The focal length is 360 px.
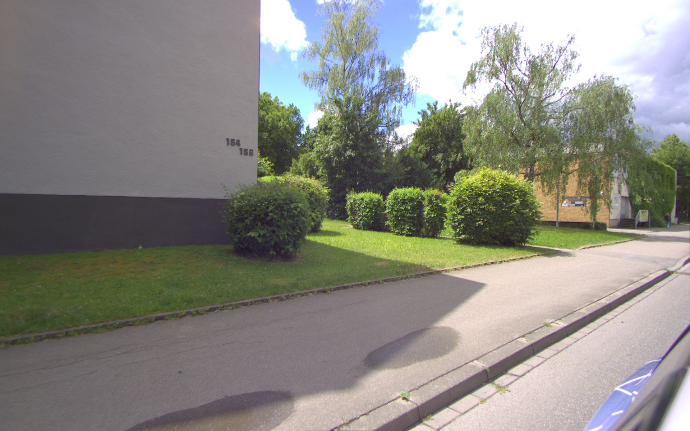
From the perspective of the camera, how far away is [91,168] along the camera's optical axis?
7.24 meters

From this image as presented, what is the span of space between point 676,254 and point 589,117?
13097 mm

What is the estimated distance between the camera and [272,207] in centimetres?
717

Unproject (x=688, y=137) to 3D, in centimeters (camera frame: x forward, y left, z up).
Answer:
(6717, -6553, 1333)

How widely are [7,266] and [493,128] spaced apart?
28695mm

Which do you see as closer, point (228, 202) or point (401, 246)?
point (228, 202)

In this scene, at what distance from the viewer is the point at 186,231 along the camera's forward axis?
839 cm

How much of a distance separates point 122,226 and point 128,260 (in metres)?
1.61

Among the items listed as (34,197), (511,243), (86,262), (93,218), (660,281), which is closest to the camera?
(86,262)

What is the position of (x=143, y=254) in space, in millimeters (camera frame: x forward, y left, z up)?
(6903, 3800, -796)

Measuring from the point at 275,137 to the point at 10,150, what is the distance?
32619 millimetres

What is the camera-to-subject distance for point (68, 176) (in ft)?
23.1

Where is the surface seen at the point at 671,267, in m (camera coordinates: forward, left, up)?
(9.37, -8.71, -1.41)

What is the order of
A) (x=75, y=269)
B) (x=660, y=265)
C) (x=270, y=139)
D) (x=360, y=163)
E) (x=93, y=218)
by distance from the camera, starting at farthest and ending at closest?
(x=270, y=139)
(x=360, y=163)
(x=660, y=265)
(x=93, y=218)
(x=75, y=269)

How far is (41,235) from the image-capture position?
6784 millimetres

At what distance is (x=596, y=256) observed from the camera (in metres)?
11.0

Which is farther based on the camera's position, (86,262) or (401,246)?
(401,246)

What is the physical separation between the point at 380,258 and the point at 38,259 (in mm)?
6625

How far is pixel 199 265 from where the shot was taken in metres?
6.47

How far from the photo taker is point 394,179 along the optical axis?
86.5 feet

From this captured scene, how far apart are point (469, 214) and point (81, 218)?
10.9 metres

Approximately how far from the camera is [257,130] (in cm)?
948

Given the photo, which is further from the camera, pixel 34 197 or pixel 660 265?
pixel 660 265
